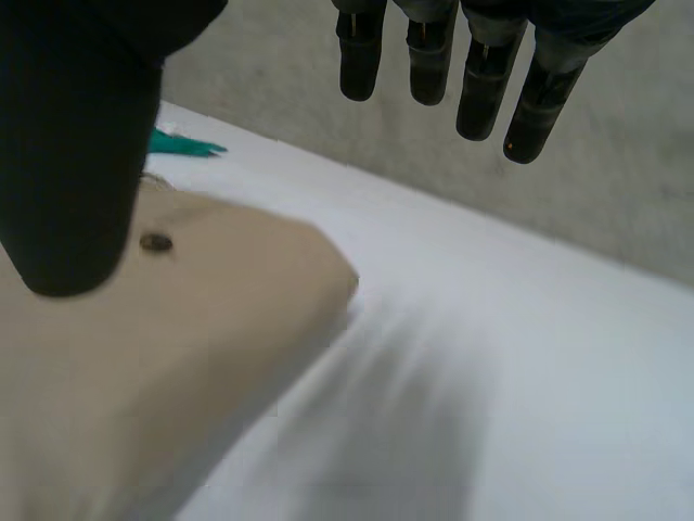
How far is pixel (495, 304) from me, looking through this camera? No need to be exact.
Approximately 382 millimeters.
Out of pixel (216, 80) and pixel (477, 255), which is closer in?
That's pixel (477, 255).
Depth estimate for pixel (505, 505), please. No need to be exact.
Looks like 205 millimeters.
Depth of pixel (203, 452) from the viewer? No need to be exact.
196 millimeters from the camera.
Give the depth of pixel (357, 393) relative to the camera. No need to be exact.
It's roughly 250 millimeters from the lens.
